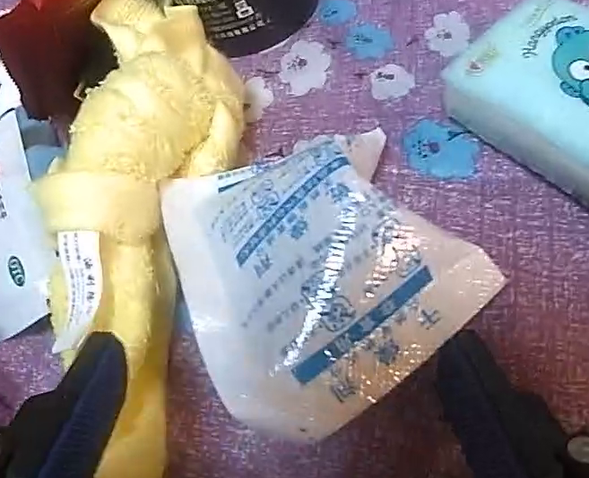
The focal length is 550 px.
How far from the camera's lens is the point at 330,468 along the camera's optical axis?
0.12 metres

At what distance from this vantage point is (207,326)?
0.14 metres

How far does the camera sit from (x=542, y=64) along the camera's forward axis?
134 millimetres

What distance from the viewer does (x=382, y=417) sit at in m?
0.12

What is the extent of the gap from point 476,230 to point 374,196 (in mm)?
30

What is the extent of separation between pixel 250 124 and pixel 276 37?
0.04m

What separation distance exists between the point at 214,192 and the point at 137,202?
0.069 feet

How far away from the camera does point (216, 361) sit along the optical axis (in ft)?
0.43

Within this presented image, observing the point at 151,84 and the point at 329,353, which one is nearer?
the point at 329,353

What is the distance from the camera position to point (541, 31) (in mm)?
140

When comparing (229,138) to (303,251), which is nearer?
(303,251)

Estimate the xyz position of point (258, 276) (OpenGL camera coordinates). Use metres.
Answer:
(-0.008, -0.009, -0.130)

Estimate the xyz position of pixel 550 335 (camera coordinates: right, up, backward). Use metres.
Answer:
(0.059, -0.023, -0.116)

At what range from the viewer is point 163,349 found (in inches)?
5.67

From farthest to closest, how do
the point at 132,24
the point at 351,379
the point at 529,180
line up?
1. the point at 132,24
2. the point at 529,180
3. the point at 351,379

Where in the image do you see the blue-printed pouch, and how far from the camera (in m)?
(323, 280), 0.122 m

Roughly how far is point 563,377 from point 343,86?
0.391 feet

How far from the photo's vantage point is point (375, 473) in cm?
11.3
